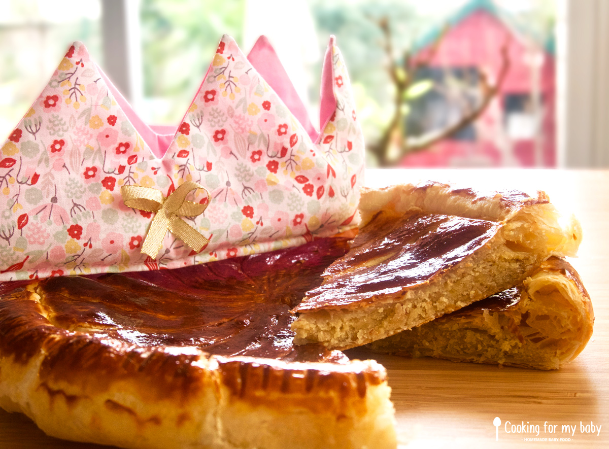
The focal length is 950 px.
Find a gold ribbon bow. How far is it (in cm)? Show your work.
Pixel: (167, 214)
Opposite edges: (121, 188), (208, 240)
Size in the image = √((208 − 121)² + (240 − 188)²) = 101 px
Actual size ≈ 4.6 cm
Depth = focal length × actual size / size in the image = 950 × 4.6 / 101 = 43.3 cm
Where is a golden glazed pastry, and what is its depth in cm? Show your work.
Pixel: (427, 260)
Opposite edges: (293, 311), (554, 209)
Size in the image = √((554 − 293)² + (311 − 209)²) = 280 px
Actual size ≈ 11.6 cm
Depth = focal length × actual size / size in the image = 950 × 11.6 / 280 = 39.4 cm
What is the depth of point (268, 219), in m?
0.447
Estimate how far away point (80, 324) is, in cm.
36.5
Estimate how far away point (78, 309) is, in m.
0.376
